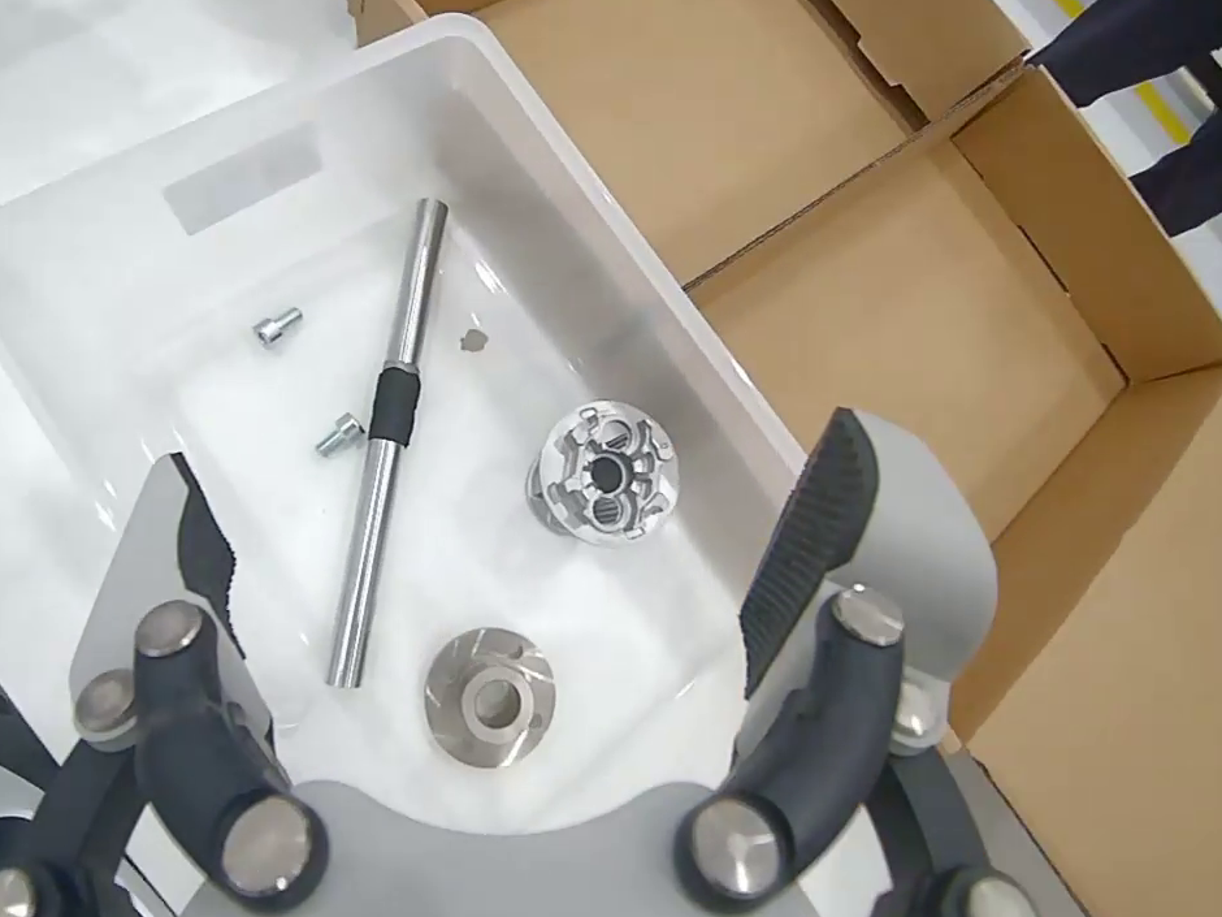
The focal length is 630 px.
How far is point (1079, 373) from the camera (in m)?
0.383
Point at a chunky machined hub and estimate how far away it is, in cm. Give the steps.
Pixel: (606, 491)
Endpoints: (544, 445), (672, 509)
Size in the image = sqrt((672 - 544)**2 + (509 - 445)**2) = 143 px
Real size ~ 5.8 cm
Depth = focal length * real size / size in the image = 630 * 5.8 / 143 = 25.6 cm
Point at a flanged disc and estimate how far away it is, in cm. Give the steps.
Pixel: (490, 704)
Endpoints: (431, 661), (543, 732)
Size in the image = sqrt((543 - 431)**2 + (732 - 661)**2) = 133 px
Real size ~ 5.5 cm
Depth = focal length * real size / size in the image = 630 * 5.5 / 133 = 26.1 cm
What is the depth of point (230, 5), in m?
0.324
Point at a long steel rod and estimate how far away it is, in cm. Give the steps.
Pixel: (386, 457)
Endpoints: (336, 687), (438, 200)
Size in the image = sqrt((438 - 336)**2 + (687 - 200)**2) = 498 px
Real size ~ 21.9 cm
Depth = focal length * real size / size in the image = 630 * 21.9 / 498 = 27.7 cm
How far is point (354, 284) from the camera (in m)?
0.301
